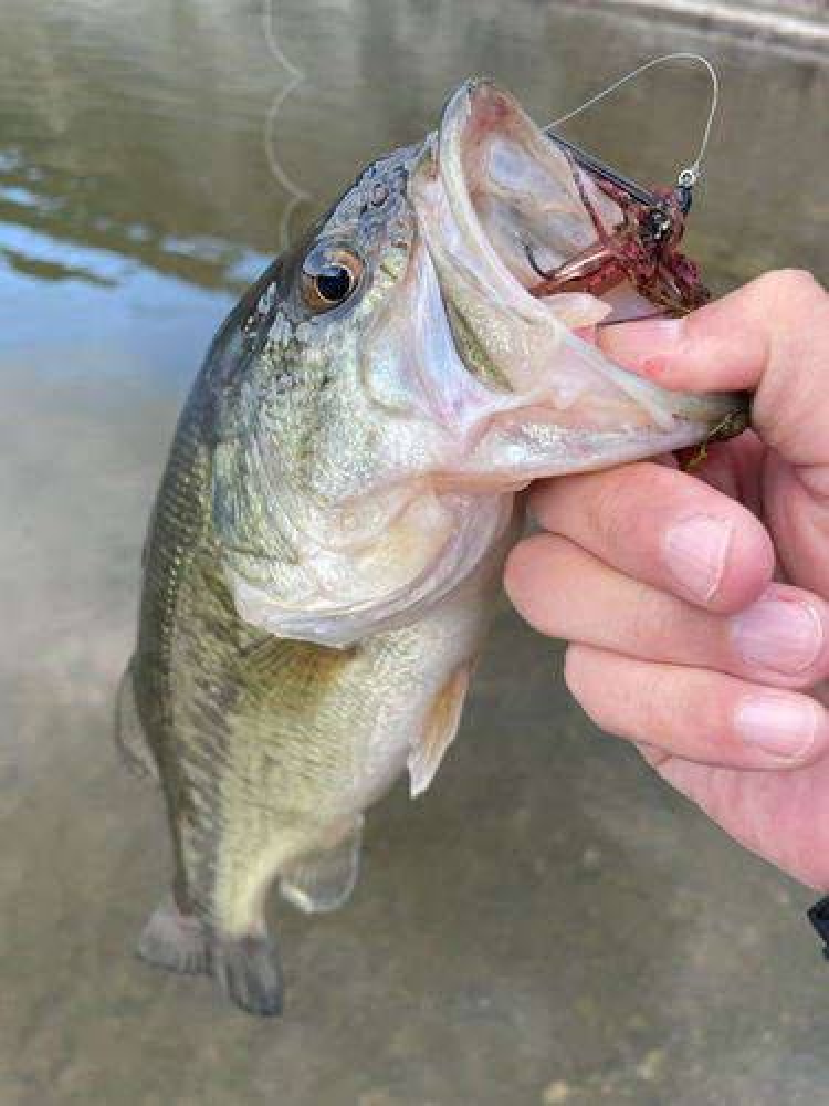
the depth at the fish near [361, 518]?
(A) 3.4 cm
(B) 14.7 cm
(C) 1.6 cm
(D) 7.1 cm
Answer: B
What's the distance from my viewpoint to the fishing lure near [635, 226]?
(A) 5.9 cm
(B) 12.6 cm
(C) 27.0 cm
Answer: B
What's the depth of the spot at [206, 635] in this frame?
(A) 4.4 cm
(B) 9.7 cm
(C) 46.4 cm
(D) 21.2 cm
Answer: D
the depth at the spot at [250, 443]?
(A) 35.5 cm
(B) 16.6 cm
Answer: B
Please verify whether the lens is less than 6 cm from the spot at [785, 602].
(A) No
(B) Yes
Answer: A
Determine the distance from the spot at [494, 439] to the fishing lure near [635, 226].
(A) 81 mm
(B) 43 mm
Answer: B
